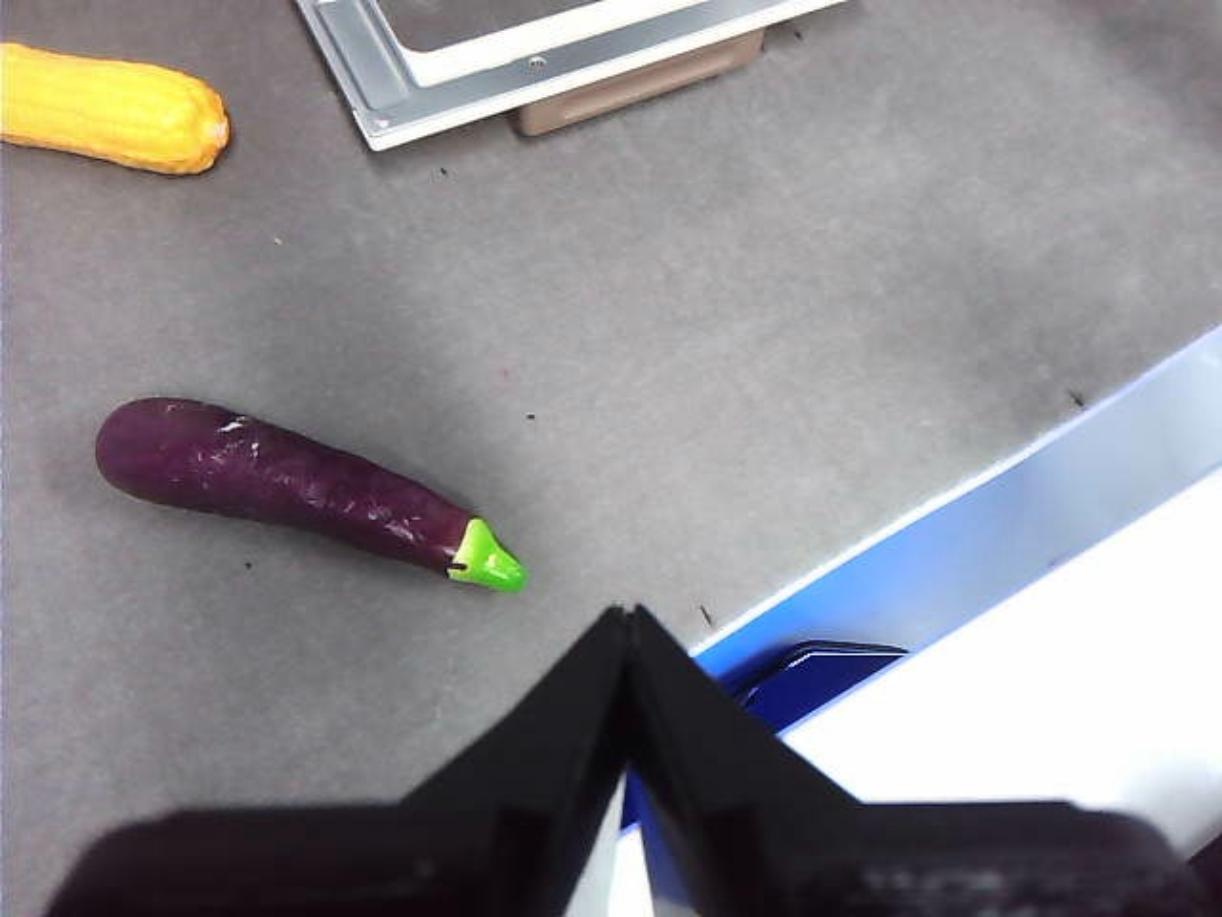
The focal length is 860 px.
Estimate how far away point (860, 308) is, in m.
0.426
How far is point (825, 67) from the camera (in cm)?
47.2
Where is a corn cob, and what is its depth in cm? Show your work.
Pixel: (109, 106)
Opposite edges: (102, 158), (121, 61)
Apparent span = sqrt((121 - 102)^2 + (158 - 61)^2) = 99 px
Real span: about 4.2 cm
Distance = focal length * real span / apparent span = 860 * 4.2 / 99 = 36.5 cm
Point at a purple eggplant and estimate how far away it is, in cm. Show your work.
Pixel: (287, 482)
Opposite edges: (99, 432), (493, 533)
Apparent span = sqrt((493 - 99)^2 + (533 - 432)^2) = 407 px
Real span: about 15.1 cm
Distance = focal length * real span / apparent span = 860 * 15.1 / 407 = 31.9 cm
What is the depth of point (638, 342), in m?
0.406
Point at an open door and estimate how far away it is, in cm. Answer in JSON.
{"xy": [535, 60], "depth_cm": 39.0}
